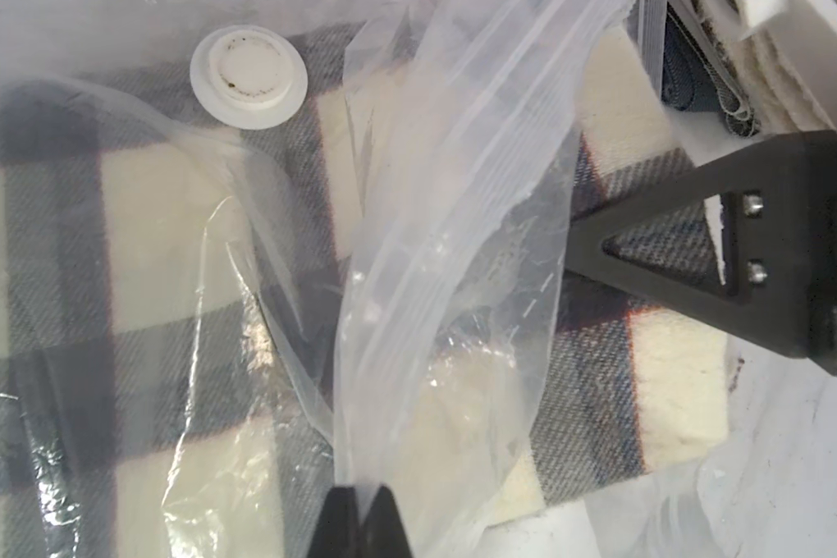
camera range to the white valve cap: 27.7 cm
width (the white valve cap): 5.6 cm
